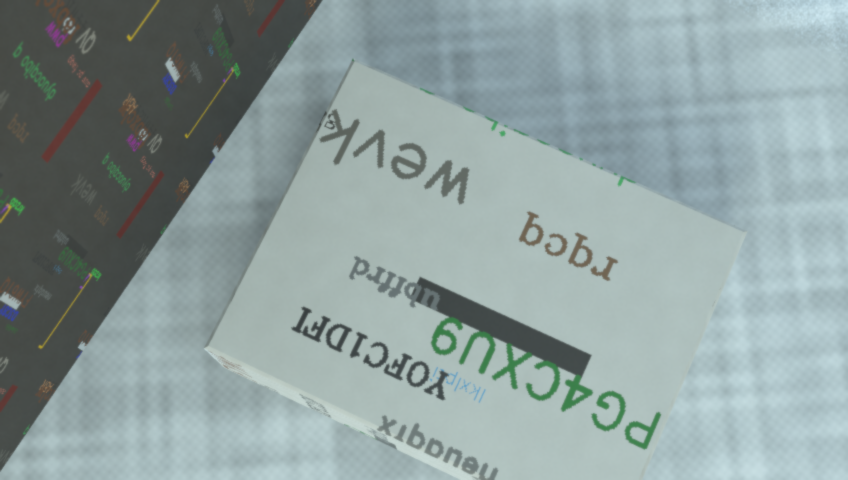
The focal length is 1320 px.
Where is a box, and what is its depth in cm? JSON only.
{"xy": [474, 292], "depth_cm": 27.3}
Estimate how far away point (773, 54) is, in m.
0.316
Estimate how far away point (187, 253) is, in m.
0.305
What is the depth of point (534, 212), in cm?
27.7
